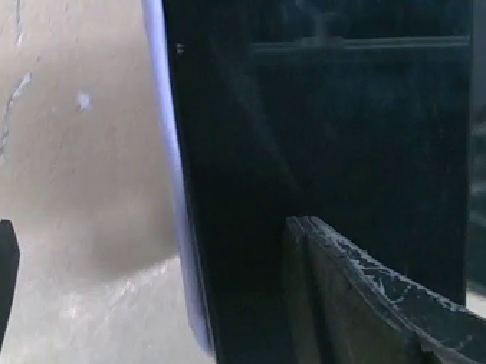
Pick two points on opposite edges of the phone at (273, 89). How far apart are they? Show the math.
Real span ≈ 7.1 cm
Opposite edges: (158, 94), (470, 81)
Apparent span = sqrt((470 - 158)^2 + (94 - 81)^2) = 312 px
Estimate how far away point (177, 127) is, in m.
0.137
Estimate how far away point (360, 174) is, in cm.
14.6
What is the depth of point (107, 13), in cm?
21.6
